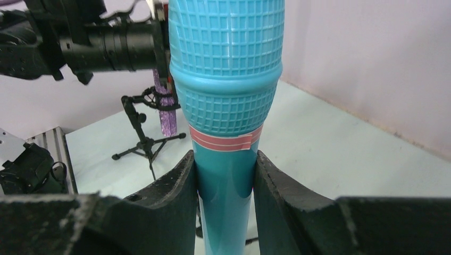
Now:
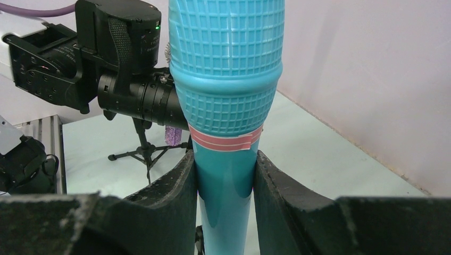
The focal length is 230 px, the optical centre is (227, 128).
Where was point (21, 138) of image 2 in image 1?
[24, 145]
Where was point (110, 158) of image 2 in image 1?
[114, 157]
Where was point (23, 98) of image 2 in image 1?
[24, 114]
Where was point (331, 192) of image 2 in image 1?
[326, 158]
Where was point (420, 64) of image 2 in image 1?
[395, 21]
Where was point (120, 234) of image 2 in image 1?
on the gripper
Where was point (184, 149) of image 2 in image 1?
[183, 140]
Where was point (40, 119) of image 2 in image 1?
[44, 133]
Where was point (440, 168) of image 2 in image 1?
[428, 120]
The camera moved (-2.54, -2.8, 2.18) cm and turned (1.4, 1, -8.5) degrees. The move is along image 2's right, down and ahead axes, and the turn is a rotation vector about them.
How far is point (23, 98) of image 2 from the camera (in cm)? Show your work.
Same point in image 1: (24, 114)
Lens distortion: small
With the camera's turn undone = (24, 114) rotated by (-1.4, -1, 8.5) degrees = (21, 89)
Disparity in y = 89 - 98 = -9 px, too small to triangulate
Depth by eye ~ 64.5 cm
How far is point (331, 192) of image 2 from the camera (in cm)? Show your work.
Same point in image 1: (326, 158)
Lens distortion: small
With the camera's turn undone = (326, 158) rotated by (-1.4, -1, 8.5) degrees = (316, 177)
Disparity in x = 316 - 331 = -15 px
Pixels from centre = 316 - 227 = 89 px
Depth = (focal length * move right - pixels from centre * move ahead) / disparity = (230 * (-2.54) - 89 * 2.18) / (-15) = (-584.2 - 194.02) / (-15) = -778.22 / (-15) = 51.9 cm
